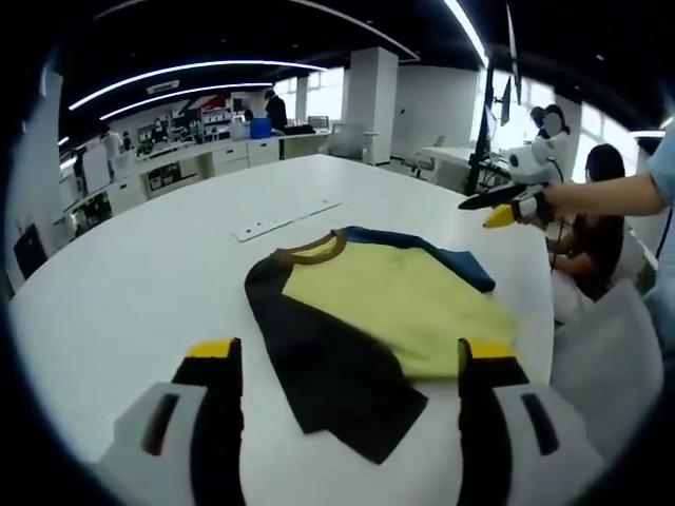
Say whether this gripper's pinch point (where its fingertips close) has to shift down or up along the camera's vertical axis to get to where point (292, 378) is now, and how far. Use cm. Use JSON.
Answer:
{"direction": "down", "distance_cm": 8.1}

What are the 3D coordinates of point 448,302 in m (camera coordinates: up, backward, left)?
(-0.081, -0.296, -0.149)

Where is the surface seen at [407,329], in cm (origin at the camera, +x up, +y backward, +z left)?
(-9.5, -23.9, -7.0)

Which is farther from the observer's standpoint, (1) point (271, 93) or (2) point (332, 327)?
(1) point (271, 93)

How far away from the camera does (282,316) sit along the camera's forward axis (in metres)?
0.24

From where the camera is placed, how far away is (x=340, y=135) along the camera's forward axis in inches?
107.87

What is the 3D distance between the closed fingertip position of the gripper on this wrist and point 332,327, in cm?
11.3

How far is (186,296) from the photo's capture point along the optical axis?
271 millimetres

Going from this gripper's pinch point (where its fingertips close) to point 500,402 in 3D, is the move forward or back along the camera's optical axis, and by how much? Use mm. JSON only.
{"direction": "back", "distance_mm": 73}

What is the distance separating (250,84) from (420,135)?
5390 millimetres

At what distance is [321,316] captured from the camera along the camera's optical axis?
0.24 meters

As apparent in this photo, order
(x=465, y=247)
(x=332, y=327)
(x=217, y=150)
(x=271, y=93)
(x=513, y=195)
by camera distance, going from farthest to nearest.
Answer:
(x=271, y=93), (x=217, y=150), (x=465, y=247), (x=513, y=195), (x=332, y=327)

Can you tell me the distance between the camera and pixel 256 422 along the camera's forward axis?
0.15 meters

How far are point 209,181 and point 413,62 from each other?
5.47 meters

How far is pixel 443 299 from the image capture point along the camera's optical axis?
0.30 m

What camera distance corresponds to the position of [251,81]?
501.4 cm

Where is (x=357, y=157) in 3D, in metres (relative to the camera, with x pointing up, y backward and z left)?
(1.162, -2.725, -0.122)

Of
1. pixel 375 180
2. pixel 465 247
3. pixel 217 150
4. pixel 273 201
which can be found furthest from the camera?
pixel 217 150

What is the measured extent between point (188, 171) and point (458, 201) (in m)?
4.72

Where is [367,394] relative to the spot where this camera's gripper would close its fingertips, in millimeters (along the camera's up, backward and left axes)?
(-88, -51, -21)

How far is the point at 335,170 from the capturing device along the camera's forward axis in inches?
35.13

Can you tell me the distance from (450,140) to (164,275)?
518.5cm

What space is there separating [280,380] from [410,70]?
19.363 ft

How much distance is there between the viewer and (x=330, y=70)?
178.34 inches

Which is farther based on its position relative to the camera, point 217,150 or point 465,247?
point 217,150

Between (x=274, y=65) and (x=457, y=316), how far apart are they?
22.280 feet

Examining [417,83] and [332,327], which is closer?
[332,327]
